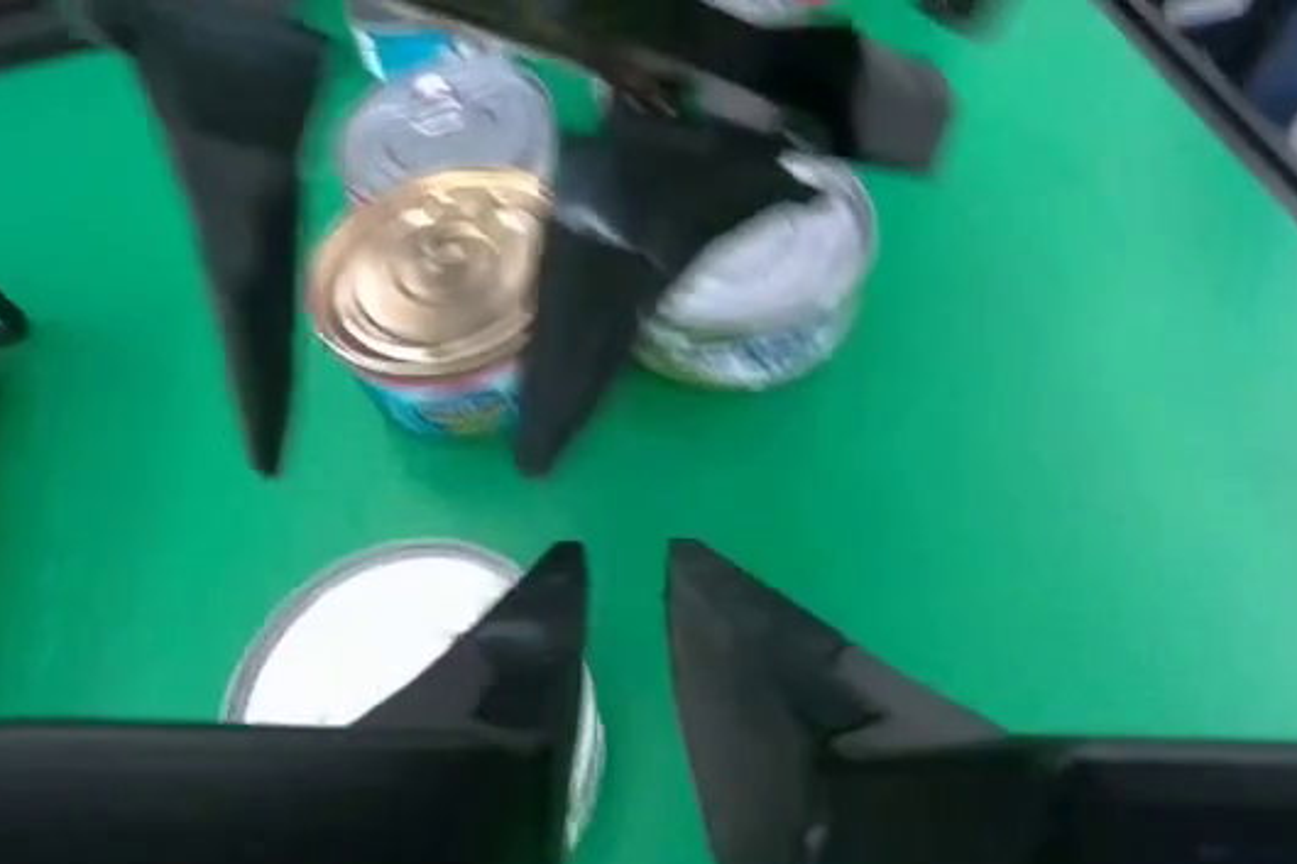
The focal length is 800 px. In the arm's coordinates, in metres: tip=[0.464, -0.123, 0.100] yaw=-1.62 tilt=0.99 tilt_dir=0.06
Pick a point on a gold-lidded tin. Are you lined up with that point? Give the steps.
Gold-lidded tin: at (441, 280)
Going straight down, the gripper lands at: (657, 774)
Offset right in the picture ≈ -0.052 m
Offset up in the picture ≈ 0.134 m
Picture right, in the arm's axes = (cos(yaw), sin(yaw)) = (cos(-1.62), sin(-1.62)) = (-0.049, -0.999)
Picture up, in the arm's axes = (-sin(yaw), cos(yaw)) = (0.999, -0.049)
Move = offset right * picture right + offset up * picture up = -0.052 * (-0.049, -0.999) + 0.134 * (0.999, -0.049) = (0.136, 0.045) m
New position = tip + move = (0.464, -0.123) + (0.136, 0.045) = (0.600, -0.078) m
Distance to move = sqrt(0.136^2 + 0.045^2) = 0.143 m
Lined up (within 0.02 m)? 0.143 >= 0.02, so no
